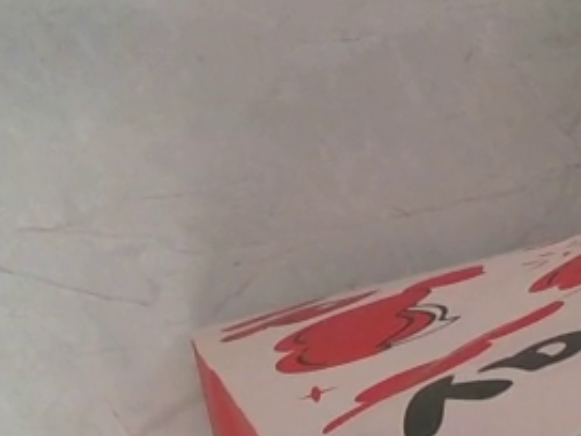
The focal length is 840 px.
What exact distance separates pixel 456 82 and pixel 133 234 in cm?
15.8

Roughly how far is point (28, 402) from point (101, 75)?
12.8 cm

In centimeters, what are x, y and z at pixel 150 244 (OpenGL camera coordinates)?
(-5.4, -1.1, -33.9)

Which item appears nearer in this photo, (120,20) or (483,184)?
(120,20)

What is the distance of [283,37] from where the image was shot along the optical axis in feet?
1.195

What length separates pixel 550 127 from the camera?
38.6 cm

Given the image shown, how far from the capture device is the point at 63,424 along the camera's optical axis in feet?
1.054

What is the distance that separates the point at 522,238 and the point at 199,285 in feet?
0.479

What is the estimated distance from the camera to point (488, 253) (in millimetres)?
369

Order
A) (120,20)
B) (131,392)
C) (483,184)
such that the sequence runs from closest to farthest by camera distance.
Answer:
1. (131,392)
2. (120,20)
3. (483,184)

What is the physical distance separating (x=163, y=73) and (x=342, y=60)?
0.252ft

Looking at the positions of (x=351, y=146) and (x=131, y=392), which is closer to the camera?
(x=131, y=392)

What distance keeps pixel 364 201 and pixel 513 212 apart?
72mm

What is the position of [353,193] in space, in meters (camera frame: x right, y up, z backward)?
(0.028, 0.010, -0.360)

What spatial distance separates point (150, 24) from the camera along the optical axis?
1.157ft

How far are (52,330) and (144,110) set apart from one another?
93 millimetres

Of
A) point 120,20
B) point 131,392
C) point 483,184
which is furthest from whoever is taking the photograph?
point 483,184

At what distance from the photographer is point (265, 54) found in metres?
0.361

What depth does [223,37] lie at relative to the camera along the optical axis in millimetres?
358

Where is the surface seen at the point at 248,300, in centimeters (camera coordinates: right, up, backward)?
(-1.6, -3.3, -34.3)

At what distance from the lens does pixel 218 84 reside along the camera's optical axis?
355 mm

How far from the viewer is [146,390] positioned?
32.9 cm
